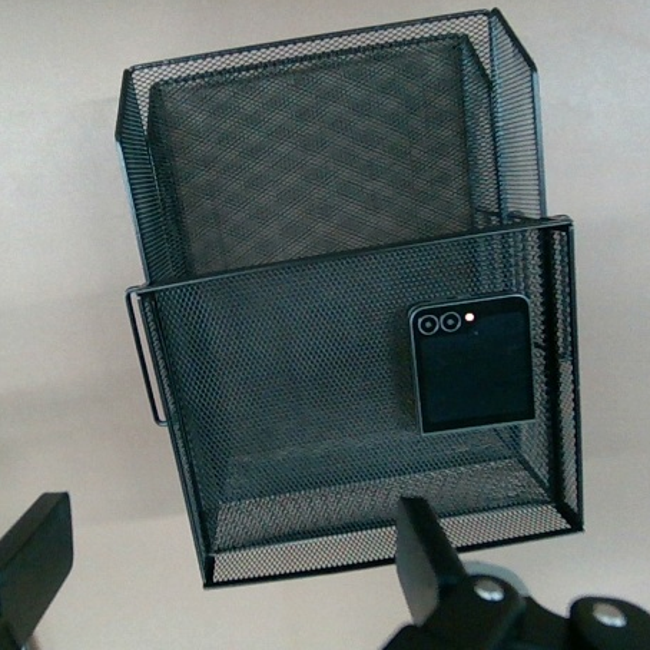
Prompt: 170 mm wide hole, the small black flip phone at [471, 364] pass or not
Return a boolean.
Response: True

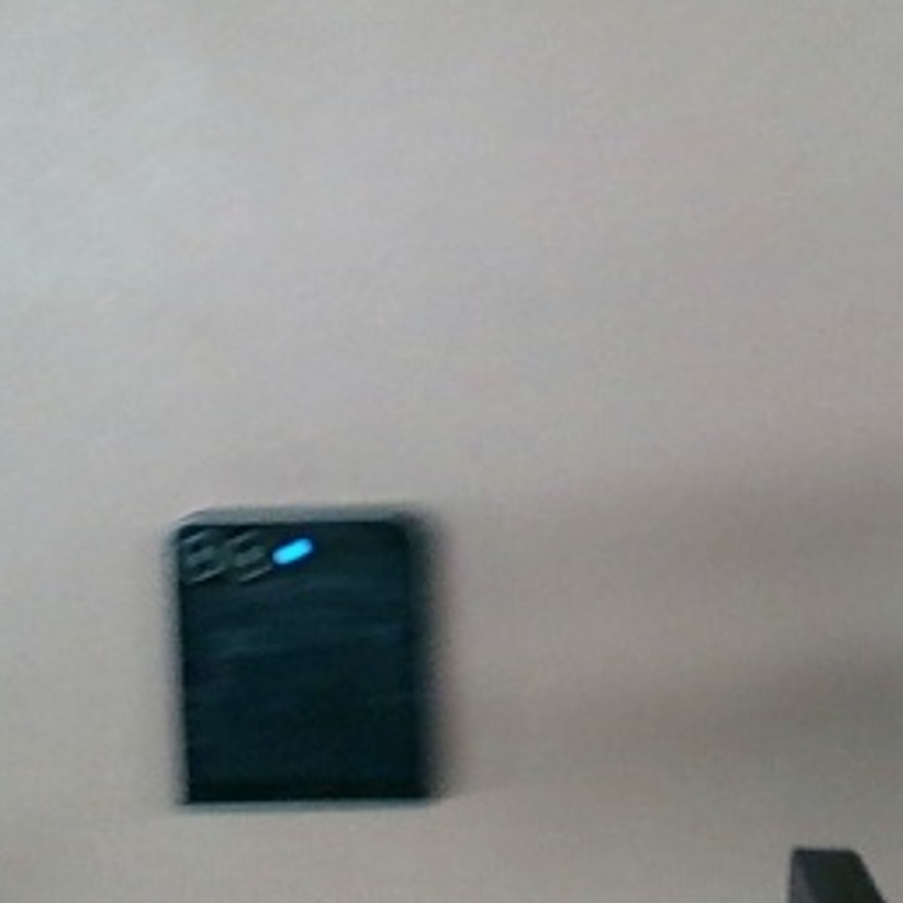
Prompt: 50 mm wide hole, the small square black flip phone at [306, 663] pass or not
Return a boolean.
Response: False

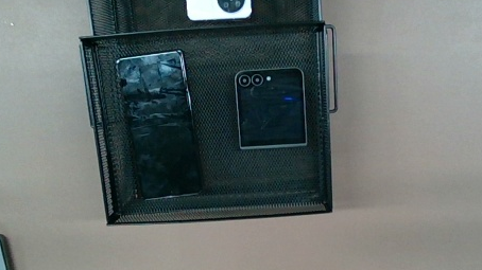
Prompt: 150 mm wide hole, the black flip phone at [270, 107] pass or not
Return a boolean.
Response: True

